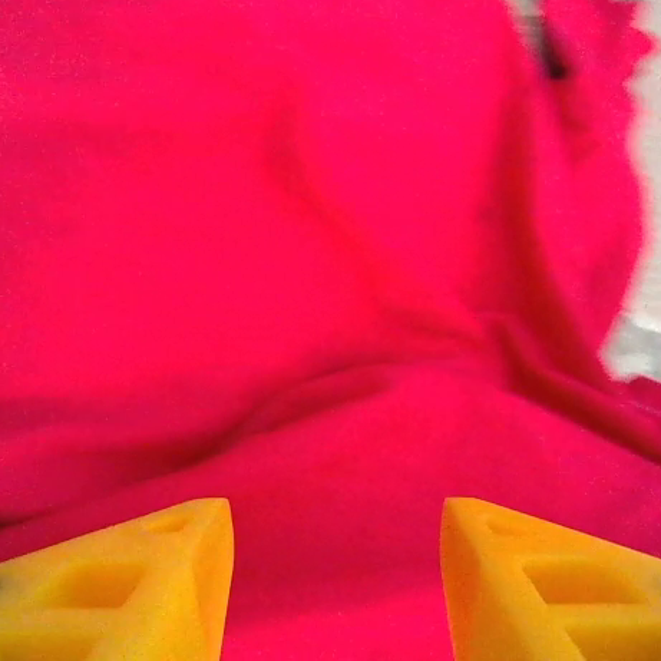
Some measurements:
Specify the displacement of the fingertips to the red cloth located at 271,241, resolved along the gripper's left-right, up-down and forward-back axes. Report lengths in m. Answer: Should be 0.02 m left, 0.01 m up and 0.12 m forward.
